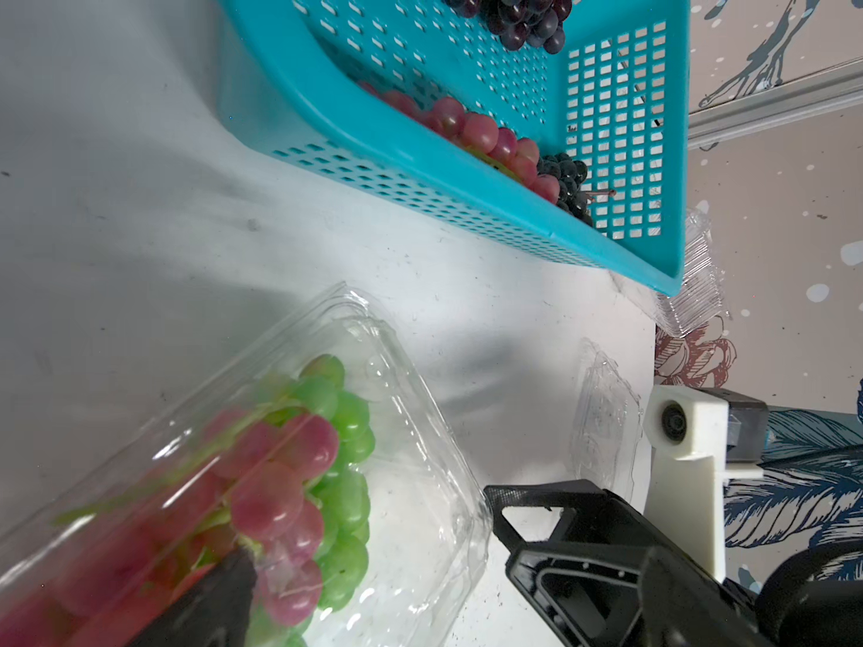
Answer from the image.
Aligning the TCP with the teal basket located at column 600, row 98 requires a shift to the right.
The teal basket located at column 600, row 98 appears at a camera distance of 35.0 cm.
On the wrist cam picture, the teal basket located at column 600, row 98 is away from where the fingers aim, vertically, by 11.1 cm up.
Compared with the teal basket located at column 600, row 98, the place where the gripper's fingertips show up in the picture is lower.
